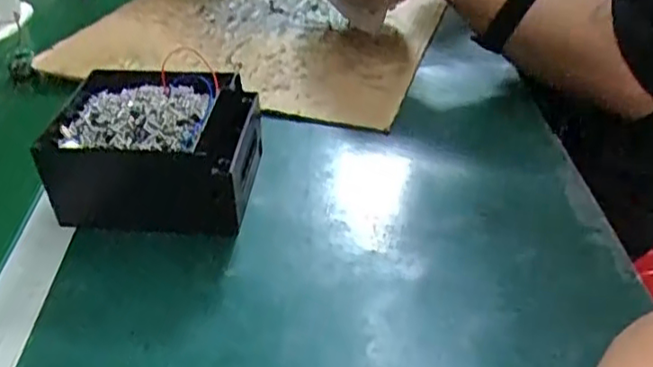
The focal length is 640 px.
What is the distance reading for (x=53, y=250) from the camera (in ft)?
1.537

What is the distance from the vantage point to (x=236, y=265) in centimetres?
45.2

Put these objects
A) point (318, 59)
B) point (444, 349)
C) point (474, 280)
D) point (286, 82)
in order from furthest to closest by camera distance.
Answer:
point (318, 59) > point (286, 82) > point (474, 280) > point (444, 349)

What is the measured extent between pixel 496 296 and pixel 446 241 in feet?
0.210

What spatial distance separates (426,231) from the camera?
19.30 inches

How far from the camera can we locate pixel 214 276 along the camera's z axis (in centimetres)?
44.4

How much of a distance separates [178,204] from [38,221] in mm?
119

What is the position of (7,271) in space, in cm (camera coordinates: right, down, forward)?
(-22.6, 6.2, 45.7)

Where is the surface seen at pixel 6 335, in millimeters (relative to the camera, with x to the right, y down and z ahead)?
(-199, 95, 400)

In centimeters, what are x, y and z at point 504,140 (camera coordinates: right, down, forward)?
(17.5, -4.2, 63.4)

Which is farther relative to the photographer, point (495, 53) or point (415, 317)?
point (495, 53)

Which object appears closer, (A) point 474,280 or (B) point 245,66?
(A) point 474,280

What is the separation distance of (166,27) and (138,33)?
1.63 inches

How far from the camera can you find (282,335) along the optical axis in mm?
404

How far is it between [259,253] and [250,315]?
5.5 cm

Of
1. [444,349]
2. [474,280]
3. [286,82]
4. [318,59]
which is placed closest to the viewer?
[444,349]

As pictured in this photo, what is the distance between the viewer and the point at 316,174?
55.2 cm

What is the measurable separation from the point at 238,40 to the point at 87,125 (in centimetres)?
34.3

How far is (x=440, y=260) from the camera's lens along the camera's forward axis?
0.465 m

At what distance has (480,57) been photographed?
28.59 inches

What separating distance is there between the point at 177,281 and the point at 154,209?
0.222 feet

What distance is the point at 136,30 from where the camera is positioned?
821 mm
